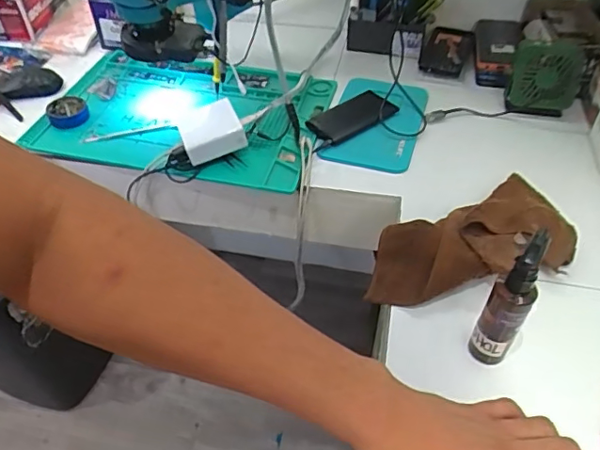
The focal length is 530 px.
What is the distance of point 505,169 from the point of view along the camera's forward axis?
0.784 metres

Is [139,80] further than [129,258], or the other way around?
[139,80]

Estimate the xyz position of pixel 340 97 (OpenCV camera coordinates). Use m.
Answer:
(0.067, -0.210, 0.879)

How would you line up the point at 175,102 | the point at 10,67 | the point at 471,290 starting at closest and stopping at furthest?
the point at 471,290, the point at 175,102, the point at 10,67

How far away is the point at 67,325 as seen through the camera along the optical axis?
1.015 ft

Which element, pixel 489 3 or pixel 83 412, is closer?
pixel 489 3

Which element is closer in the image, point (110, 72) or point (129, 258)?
point (129, 258)

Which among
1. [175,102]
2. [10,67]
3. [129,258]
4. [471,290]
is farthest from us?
[10,67]

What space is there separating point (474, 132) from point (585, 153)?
0.156 metres

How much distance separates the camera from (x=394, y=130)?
0.803m

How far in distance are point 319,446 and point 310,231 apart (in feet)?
2.210

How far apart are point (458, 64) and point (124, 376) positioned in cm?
110.9

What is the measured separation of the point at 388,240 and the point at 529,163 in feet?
0.954

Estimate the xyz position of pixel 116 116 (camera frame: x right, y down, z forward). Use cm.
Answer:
(-29.1, -17.2, 84.6)

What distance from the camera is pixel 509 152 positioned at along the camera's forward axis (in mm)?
790

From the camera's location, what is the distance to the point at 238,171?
75.1 cm

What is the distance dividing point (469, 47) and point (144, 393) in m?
1.098

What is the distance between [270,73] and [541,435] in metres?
0.707

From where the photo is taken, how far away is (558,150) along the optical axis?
0.783 meters

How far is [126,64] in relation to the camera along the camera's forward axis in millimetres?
910

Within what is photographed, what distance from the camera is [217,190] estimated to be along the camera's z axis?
780 mm

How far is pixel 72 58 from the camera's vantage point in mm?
949

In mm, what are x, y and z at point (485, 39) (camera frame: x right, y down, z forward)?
(345, -345, 992)
